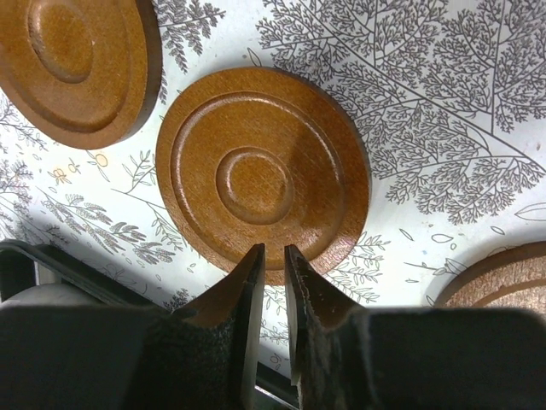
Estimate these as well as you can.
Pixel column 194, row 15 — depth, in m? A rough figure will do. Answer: 0.15
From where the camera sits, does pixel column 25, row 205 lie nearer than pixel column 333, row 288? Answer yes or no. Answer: no
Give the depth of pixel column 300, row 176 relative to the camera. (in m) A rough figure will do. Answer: 0.15
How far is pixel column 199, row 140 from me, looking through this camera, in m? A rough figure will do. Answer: 0.16
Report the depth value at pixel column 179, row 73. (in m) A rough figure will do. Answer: 0.16
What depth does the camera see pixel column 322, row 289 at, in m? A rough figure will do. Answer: 0.09
